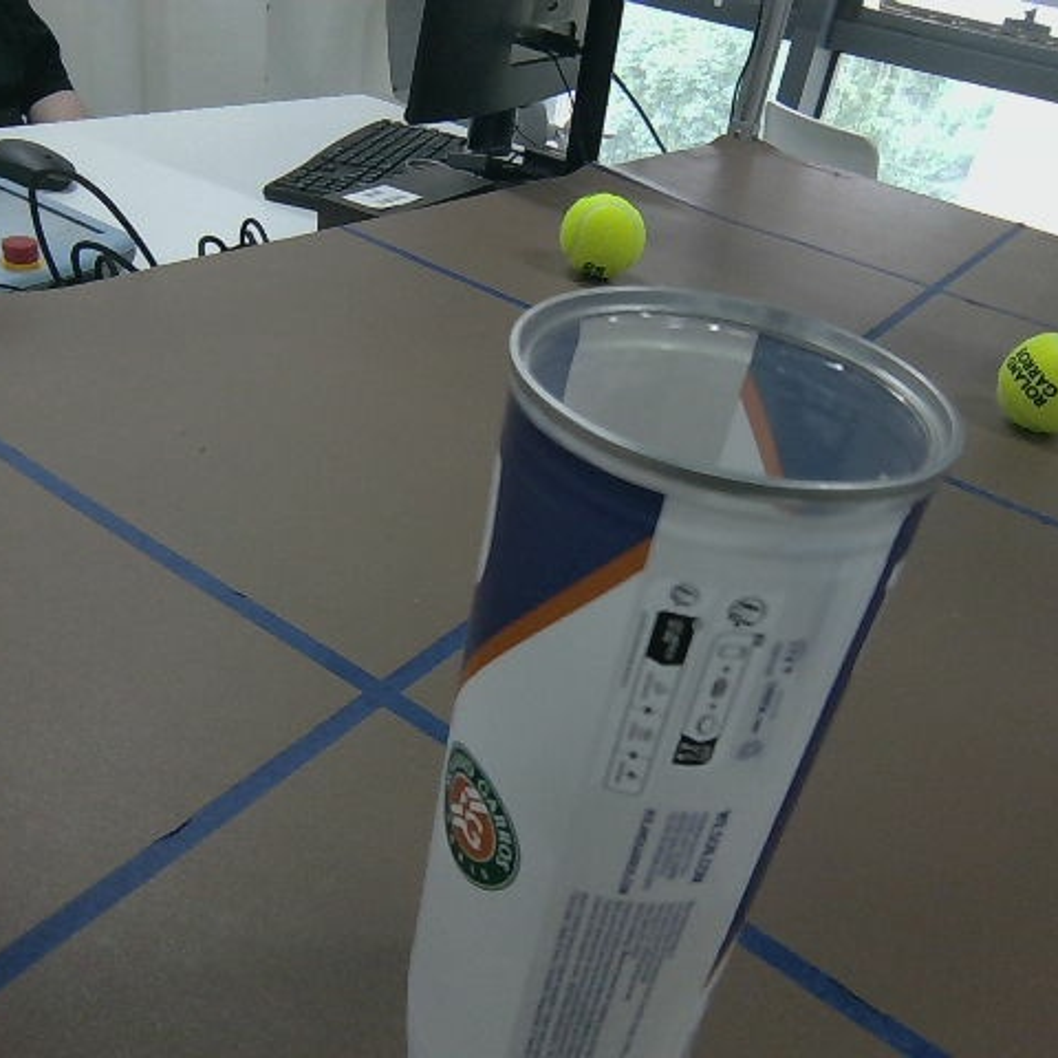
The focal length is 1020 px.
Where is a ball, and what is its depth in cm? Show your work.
Position in the image: (1054, 380)
Opposite edges: (1053, 333), (1053, 433)
Size in the image = 433 − 333 = 100 px
Actual size ≈ 6.7 cm
Distance = focal length × actual size / size in the image = 1020 × 6.7 / 100 = 68.3 cm
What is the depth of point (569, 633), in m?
0.167
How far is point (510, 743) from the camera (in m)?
0.186
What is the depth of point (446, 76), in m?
1.063
